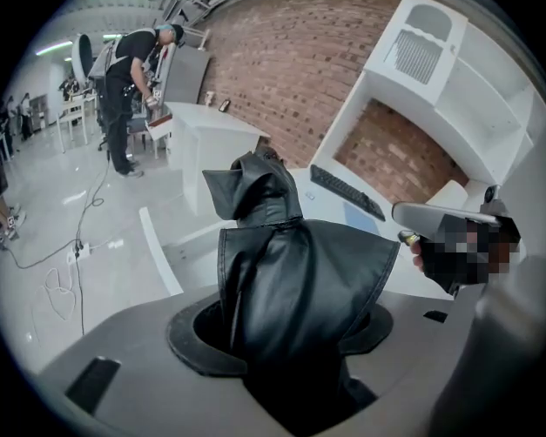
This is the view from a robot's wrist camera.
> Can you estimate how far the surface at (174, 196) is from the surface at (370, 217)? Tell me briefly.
Best guess: 149.5 centimetres.
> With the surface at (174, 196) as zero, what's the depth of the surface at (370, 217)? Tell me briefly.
My estimate is -61.2 centimetres.
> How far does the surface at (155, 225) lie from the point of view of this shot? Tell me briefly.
Close to 83.6 centimetres.
